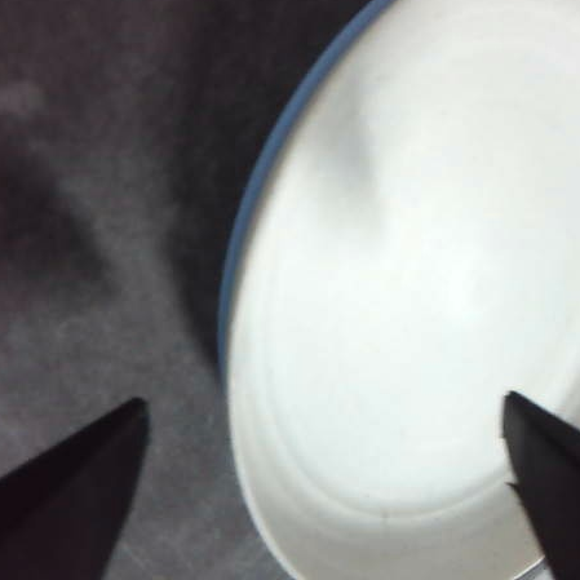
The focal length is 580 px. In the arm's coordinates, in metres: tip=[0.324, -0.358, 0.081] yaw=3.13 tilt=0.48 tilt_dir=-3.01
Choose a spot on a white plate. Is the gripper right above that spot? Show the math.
White plate: at (473, 258)
Where the gripper would land: (261, 342)
Error right in the image ≈ 0.075 m
Error up in the image ≈ 0.013 m
Image right, in the arm's axes = (cos(yaw), sin(yaw)) = (cos(3.13), sin(3.13)) = (-1.000, 0.012)
Image up, in the arm's axes = (-sin(yaw), cos(yaw)) = (-0.012, -1.000)
Move = error right * image right + error up * image up = 0.075 * (-1.000, 0.012) + 0.013 * (-0.012, -1.000) = (-0.075, -0.012) m
Target = tip + move = (0.324, -0.358) + (-0.075, -0.012) = (0.249, -0.370) m
Length of the move = sqrt((-0.075)^2 + (-0.012)^2) = 0.076 m
Lined up (within 0.02 m)? 0.076 >= 0.02, so no
